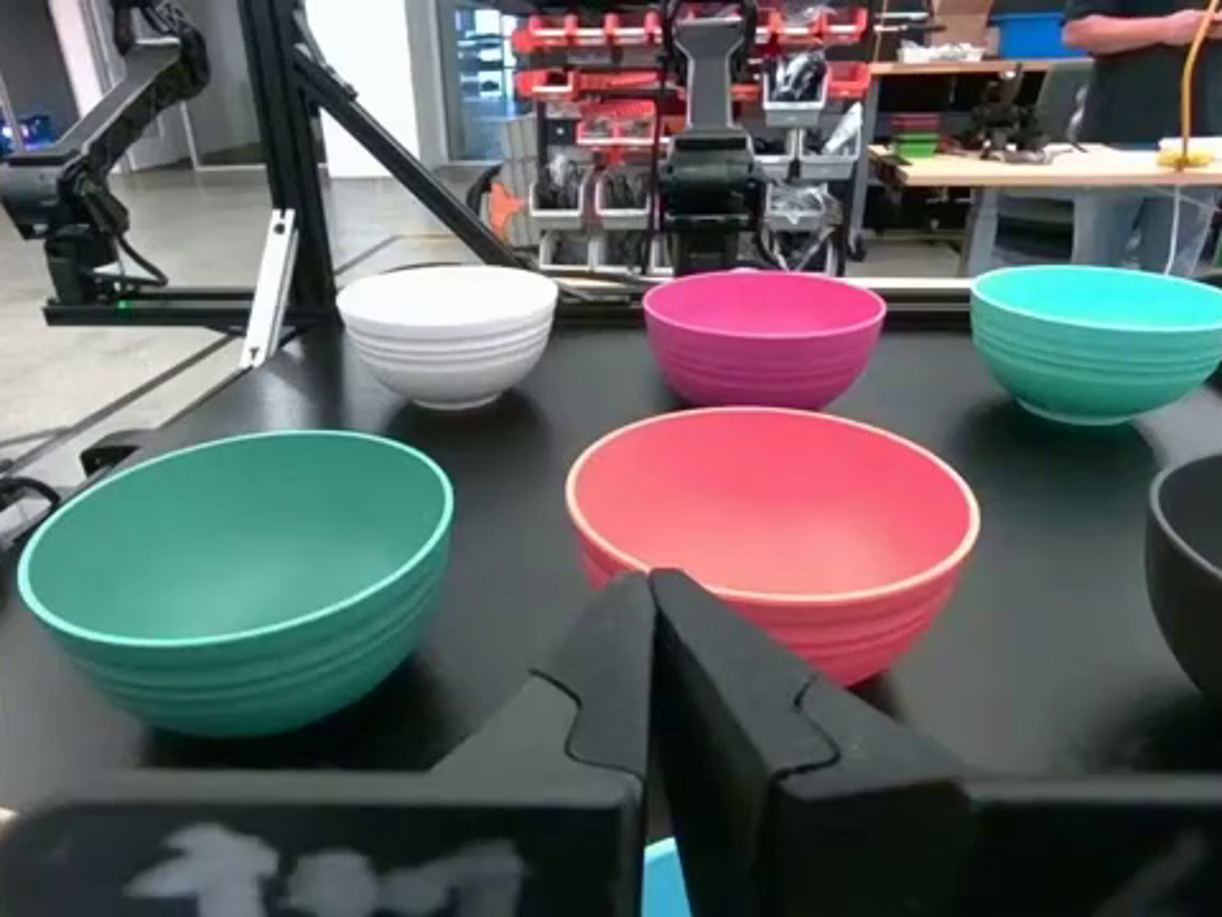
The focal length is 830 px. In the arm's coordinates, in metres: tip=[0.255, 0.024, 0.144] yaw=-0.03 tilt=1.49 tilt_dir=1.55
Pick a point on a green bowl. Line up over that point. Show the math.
Green bowl: pixel (232, 576)
Spot straight below the gripper: below the image
Offset right in the image ≈ -0.161 m
Offset up in the image ≈ 0.209 m
Image right, in the arm's axes = (cos(yaw), sin(yaw)) = (cos(-0.03), sin(-0.03)) = (1.000, -0.030)
Image up, in the arm's axes = (-sin(yaw), cos(yaw)) = (0.030, 1.000)
Move = offset right × image right + offset up × image up = -0.161 × (1.000, -0.030) + 0.209 × (0.030, 1.000) = (-0.155, 0.214) m
Goal = tip + move = (0.255, 0.024) + (-0.155, 0.214) = (0.100, 0.238) m
Distance to move = √((-0.155)² + 0.214²) = 0.264 m
Already lined up (within 0.02 m)? 0.264 ≥ 0.02, so no
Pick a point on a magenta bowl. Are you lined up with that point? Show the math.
Magenta bowl: pixel (808, 340)
Spot straight below the gripper: below the image
Offset right in the image ≈ 0.119 m
Offset up in the image ≈ 0.350 m
Image right, in the arm's axes = (cos(yaw), sin(yaw)) = (cos(-0.03), sin(-0.03)) = (1.000, -0.030)
Image up, in the arm's axes = (-sin(yaw), cos(yaw)) = (0.030, 1.000)
Move = offset right × image right + offset up × image up = 0.119 × (1.000, -0.030) + 0.350 × (0.030, 1.000) = (0.130, 0.346) m
Goal = tip + move = (0.255, 0.024) + (0.130, 0.346) = (0.385, 0.370) m
Distance to move = √(0.130² + 0.346²) = 0.370 m
Lined up (within 0.02 m)? 0.370 ≥ 0.02, so no
